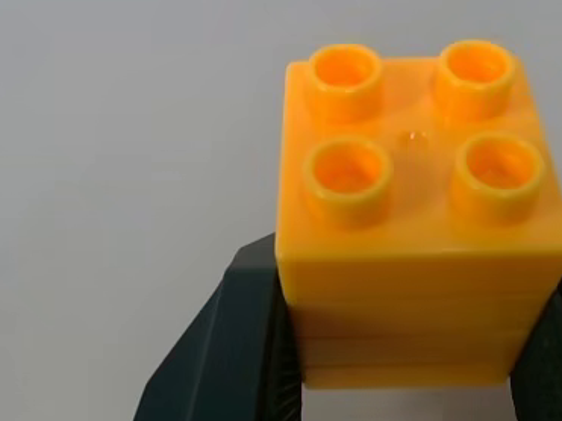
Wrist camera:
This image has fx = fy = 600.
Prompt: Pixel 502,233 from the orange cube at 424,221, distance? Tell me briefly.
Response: Straight line: 9 millimeters.

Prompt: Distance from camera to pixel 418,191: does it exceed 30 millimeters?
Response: yes

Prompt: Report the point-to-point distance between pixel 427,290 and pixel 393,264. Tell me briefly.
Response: It comes to 7 millimeters.

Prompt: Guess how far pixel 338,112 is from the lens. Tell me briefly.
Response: It's 74 millimeters away.

